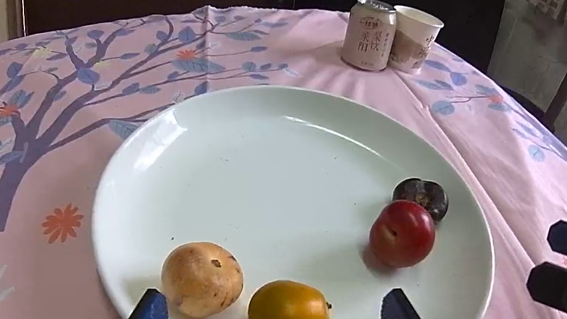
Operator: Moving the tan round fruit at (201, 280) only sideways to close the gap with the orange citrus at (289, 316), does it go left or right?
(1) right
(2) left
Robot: 1
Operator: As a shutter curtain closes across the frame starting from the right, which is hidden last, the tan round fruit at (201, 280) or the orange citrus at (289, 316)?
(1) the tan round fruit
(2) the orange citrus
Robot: 1
